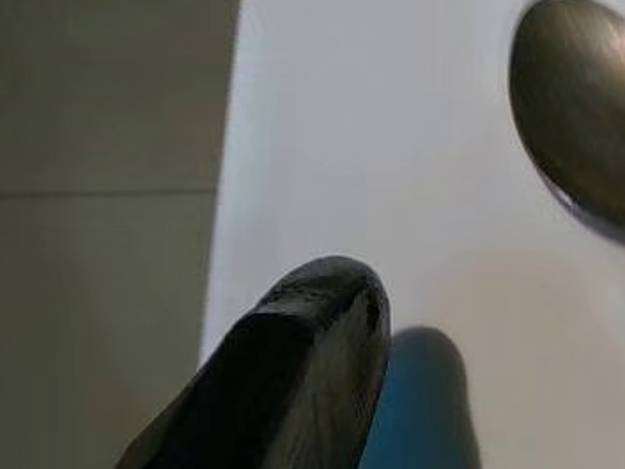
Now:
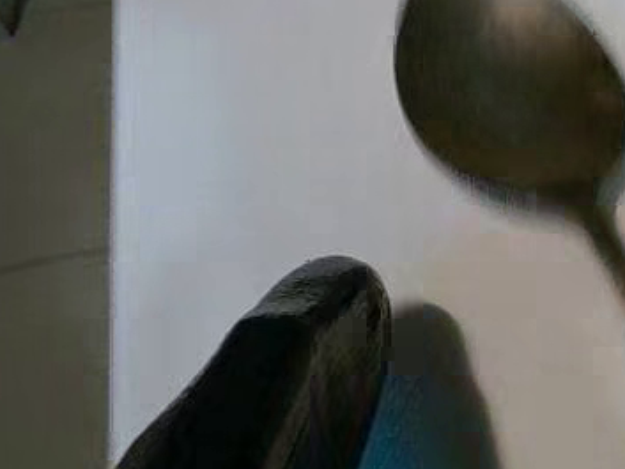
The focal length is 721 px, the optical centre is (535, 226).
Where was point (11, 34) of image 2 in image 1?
out of view
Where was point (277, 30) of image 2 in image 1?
[403, 32]
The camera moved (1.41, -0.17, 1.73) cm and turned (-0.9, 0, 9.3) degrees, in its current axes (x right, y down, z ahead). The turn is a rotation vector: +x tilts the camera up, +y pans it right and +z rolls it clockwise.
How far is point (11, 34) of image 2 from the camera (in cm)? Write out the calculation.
In image 1: out of view, so can't triangulate
Depth by eye ≈ 103.6 cm
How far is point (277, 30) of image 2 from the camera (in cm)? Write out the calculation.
In image 1: (403, 32)
Lens distortion: small
Corrected for the turn = (403, 32) rotated by (0.9, 0, -9.3) degrees = (372, 44)
Parallax in x = 372 - 277 = 95 px
Pixels from centre = 372 - 535 = -163 px
Depth = (focal length × move right - pixels from centre × move ahead) / parallax = (721 × 1.41 - (-163) × 1.73) / 95 = (1016.61 - (-281.99)) / 95 = 1298.6 / 95 = 13.7 cm
